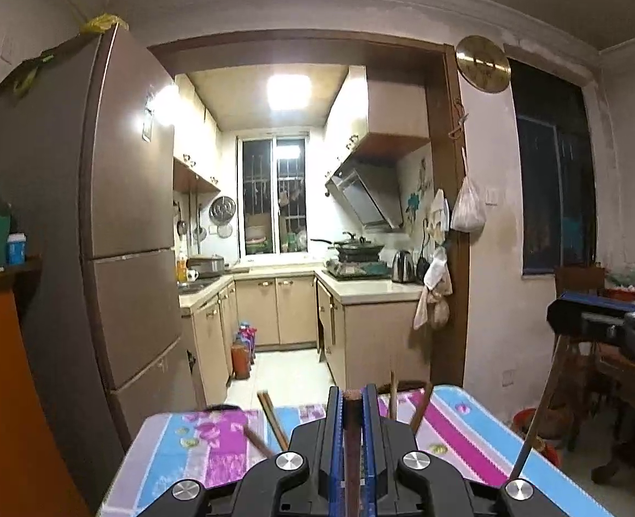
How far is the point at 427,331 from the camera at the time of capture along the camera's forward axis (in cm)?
179.1

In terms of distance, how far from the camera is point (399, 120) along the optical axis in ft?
5.639

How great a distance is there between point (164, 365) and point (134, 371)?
0.676ft

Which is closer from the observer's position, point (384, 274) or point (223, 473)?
point (223, 473)

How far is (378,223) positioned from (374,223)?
3.31 inches

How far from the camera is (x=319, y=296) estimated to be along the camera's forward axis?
2.776m

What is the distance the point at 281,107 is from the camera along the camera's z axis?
290.7 cm

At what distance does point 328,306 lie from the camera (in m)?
2.217

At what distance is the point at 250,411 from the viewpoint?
2.268ft

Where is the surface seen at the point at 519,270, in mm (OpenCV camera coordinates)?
(1051, 33, 1543)

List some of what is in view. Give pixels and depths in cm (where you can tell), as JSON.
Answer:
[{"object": "flowered tablecloth", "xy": [186, 459], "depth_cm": 50.8}, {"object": "dark wooden chopstick", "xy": [351, 503]}]

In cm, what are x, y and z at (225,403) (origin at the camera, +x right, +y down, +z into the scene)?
(-66.8, 98.7, 214.4)

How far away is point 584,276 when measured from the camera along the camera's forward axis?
1524mm

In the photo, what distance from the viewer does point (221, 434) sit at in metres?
0.601

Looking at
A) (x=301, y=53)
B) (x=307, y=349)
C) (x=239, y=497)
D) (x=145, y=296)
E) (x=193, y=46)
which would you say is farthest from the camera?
(x=307, y=349)

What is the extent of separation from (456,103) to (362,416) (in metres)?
1.712

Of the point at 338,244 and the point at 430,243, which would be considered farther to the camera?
the point at 338,244

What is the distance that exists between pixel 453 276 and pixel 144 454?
1.481 m
